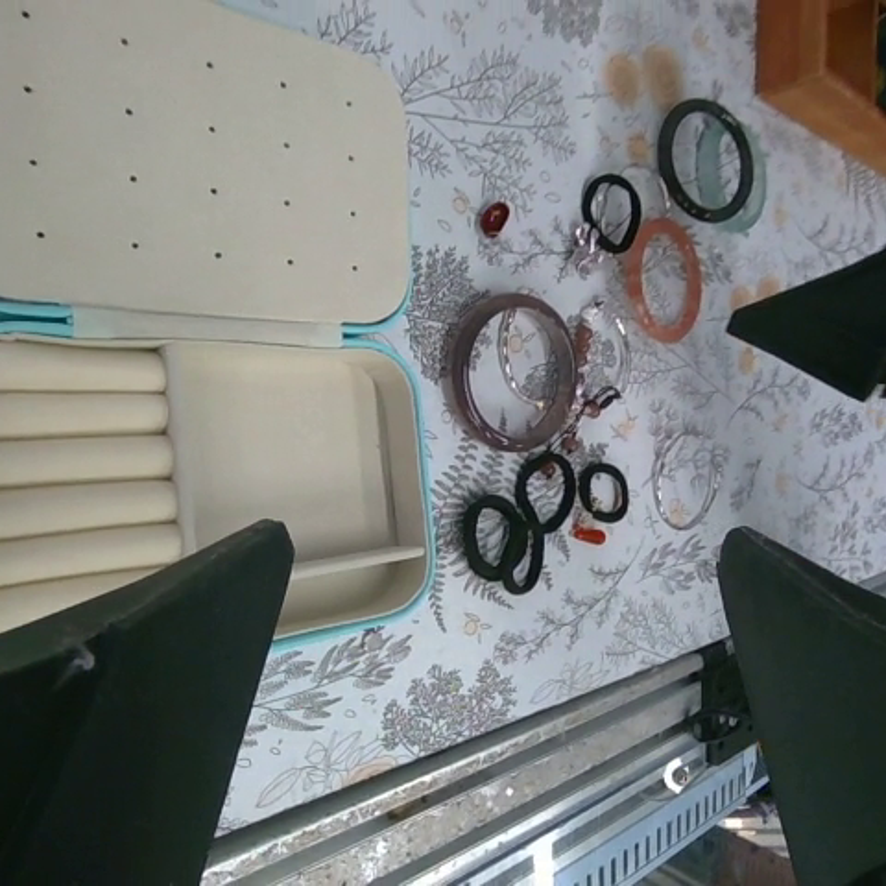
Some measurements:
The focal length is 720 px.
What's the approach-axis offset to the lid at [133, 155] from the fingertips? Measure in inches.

around 5.2 in

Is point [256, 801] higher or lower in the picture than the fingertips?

lower

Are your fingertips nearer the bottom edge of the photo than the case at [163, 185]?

yes

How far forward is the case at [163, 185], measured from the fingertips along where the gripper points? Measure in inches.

around 5.1 in

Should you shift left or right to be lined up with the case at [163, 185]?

left

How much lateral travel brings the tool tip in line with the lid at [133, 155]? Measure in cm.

11.4 cm left

